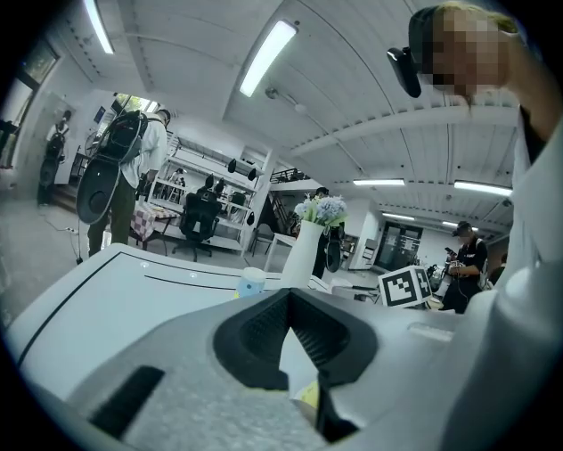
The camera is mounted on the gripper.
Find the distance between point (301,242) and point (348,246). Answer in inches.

Approx. 188 in.

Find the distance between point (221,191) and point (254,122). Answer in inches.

Approx. 70 in.

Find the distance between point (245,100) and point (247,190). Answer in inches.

Approx. 72 in.

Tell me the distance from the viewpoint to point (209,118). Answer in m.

Approx. 2.36 m.

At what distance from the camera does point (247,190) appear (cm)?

Approx. 292 cm.

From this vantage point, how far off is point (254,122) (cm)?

Approx. 258 cm.

